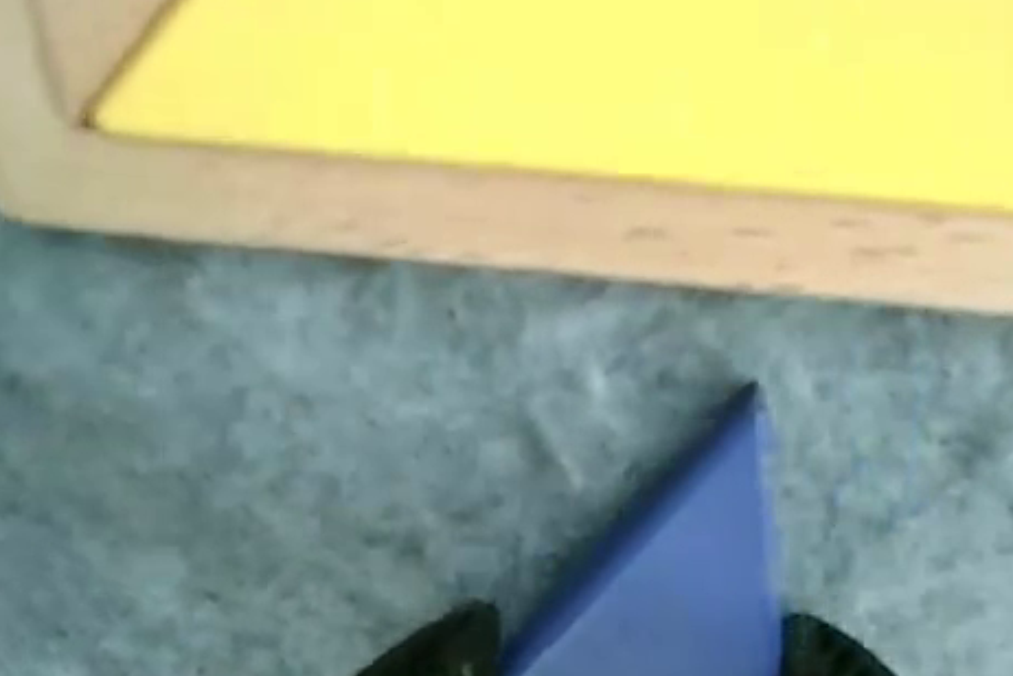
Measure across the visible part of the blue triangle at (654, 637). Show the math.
Real size ≈ 3.2 cm
Edge pixels: (512, 646), (779, 631)
Size in pixels = √((779 - 512)² + (646 - 631)²) = 267 px
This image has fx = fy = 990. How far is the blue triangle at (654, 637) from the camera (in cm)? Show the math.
Distance = focal length · real size / size in pixels = 990 · 3.2 / 267 = 11.9 cm
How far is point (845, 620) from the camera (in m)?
0.117
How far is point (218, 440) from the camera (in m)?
0.111
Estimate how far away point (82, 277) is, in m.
0.102
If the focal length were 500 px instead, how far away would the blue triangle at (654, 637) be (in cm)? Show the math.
Distance = focal length · real size / size in pixels = 500 · 3.2 / 267 = 6.0 cm
